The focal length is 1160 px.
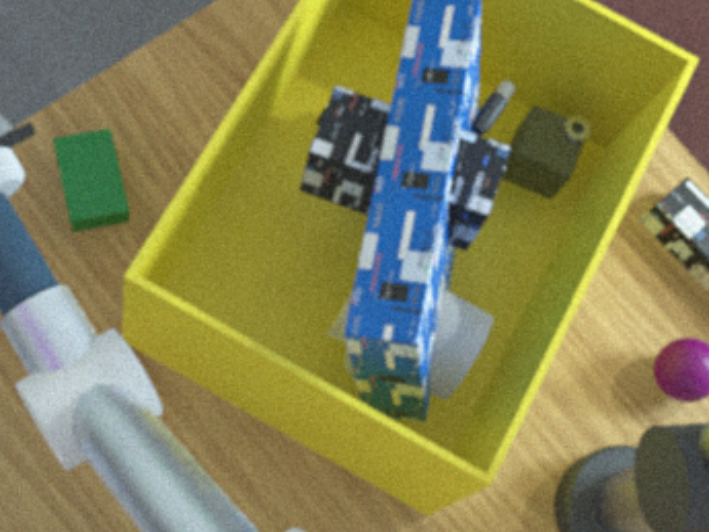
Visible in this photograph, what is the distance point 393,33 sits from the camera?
3.695ft

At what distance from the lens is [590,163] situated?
1.121 m

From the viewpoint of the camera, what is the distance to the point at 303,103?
1.082 m

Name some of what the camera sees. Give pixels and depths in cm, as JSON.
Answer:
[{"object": "block", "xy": [541, 153], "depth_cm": 105.2}, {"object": "ball", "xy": [687, 370], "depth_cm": 101.3}]

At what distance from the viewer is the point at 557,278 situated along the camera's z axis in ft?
3.245

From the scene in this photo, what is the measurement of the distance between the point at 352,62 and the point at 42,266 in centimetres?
47.5

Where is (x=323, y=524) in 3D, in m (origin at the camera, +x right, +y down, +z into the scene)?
(-0.026, 0.216, 0.958)

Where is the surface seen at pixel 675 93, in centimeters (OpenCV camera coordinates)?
(25.4, -13.7, 96.2)

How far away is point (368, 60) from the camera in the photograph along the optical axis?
1.111 metres

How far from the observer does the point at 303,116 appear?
107.8cm

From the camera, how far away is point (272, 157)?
1058 mm

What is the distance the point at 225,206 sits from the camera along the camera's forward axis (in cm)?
103.3
